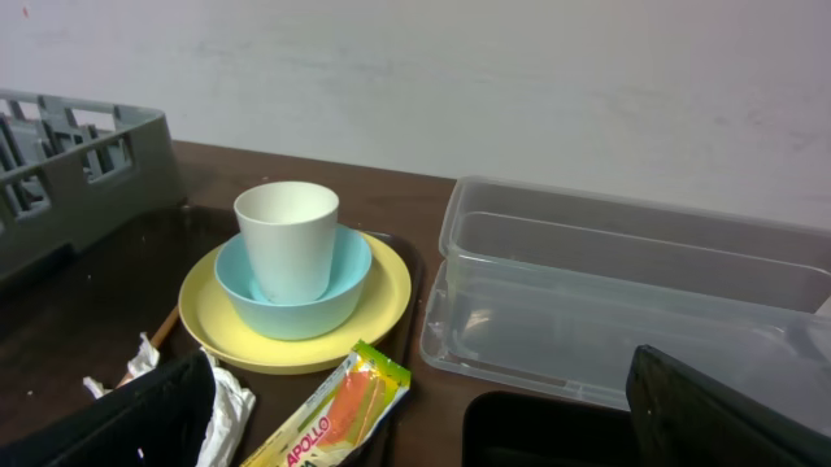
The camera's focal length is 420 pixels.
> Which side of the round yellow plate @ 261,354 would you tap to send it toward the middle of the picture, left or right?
left
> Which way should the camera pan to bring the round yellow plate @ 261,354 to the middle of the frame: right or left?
left
